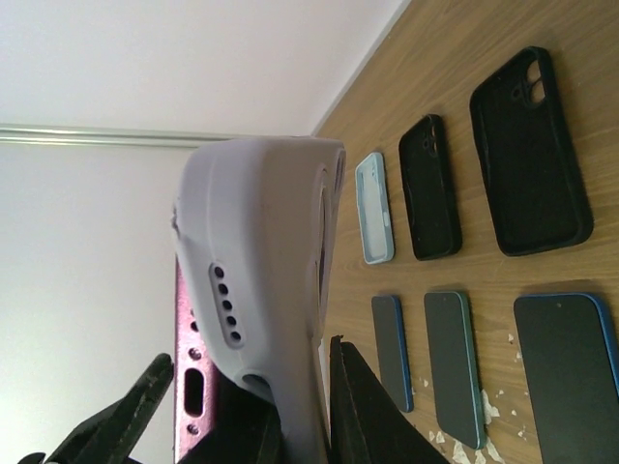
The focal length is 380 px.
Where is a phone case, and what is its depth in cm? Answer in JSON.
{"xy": [540, 212], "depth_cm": 28.0}
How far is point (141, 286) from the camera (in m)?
0.77
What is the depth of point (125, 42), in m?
0.53
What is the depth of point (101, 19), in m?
0.48
